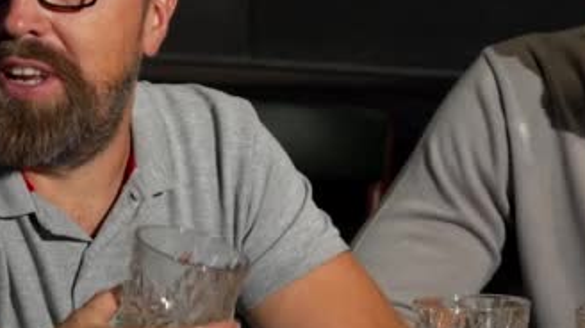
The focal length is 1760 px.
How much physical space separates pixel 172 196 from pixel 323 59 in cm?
283

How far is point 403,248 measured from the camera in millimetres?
2492

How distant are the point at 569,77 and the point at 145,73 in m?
2.44

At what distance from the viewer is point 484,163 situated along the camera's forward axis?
2.55 m

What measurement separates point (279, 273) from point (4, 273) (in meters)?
0.35

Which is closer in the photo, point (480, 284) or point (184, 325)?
point (184, 325)

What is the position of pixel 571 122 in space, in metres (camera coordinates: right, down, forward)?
(0.40, -0.06, 2.54)

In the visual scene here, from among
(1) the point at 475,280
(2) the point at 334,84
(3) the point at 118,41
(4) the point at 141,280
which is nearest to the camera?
(4) the point at 141,280

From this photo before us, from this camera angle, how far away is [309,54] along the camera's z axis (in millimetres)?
4893

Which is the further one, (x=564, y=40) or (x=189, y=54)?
(x=189, y=54)

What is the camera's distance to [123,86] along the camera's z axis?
2023 millimetres

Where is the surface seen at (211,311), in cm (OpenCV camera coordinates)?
(-7, 12, 149)

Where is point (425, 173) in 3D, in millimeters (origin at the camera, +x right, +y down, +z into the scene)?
(193, 14, 2571)

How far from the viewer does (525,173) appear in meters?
2.53

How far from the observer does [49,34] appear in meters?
1.91

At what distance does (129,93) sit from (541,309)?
2.60ft

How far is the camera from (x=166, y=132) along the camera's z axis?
213 cm

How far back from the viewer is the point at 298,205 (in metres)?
2.15

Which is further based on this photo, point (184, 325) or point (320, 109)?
point (320, 109)

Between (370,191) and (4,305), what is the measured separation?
1.09m

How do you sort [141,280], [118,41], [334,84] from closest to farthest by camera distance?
1. [141,280]
2. [118,41]
3. [334,84]

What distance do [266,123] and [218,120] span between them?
0.67m

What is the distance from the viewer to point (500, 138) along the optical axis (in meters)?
2.54
